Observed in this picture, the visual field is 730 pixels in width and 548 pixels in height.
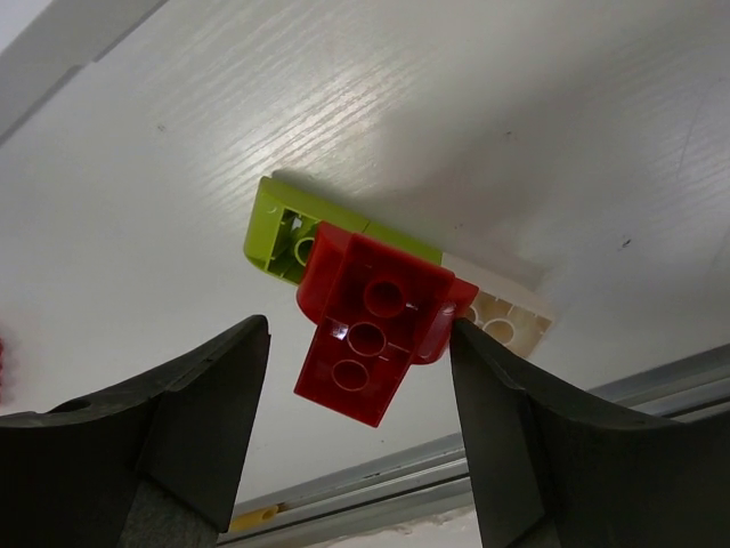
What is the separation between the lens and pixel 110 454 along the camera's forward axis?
0.06 m

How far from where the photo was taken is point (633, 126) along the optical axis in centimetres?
15.5

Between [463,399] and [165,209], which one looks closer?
[463,399]

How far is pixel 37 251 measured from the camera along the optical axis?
0.23 metres

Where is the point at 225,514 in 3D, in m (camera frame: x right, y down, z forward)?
(-0.038, 0.061, 0.111)

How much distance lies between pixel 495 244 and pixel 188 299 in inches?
5.88

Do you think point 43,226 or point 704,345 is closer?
point 704,345

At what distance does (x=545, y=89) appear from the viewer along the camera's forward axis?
0.509 ft

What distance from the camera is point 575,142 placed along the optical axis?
16.0 cm

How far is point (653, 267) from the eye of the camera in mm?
174

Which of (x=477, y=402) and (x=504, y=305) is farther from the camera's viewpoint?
(x=504, y=305)

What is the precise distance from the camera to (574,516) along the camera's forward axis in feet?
0.20

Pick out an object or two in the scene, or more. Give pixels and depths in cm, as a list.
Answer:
- tan brick (508,323): 17.9 cm
- yellow-green brick (280,228): 17.3 cm
- red brick (371,321): 13.5 cm

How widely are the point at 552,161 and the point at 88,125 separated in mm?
194

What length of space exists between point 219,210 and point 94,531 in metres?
0.15

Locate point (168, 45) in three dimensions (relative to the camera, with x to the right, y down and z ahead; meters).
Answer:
(-0.081, -0.088, 0.173)

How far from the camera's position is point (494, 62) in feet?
0.51

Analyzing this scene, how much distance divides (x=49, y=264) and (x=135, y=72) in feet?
0.38
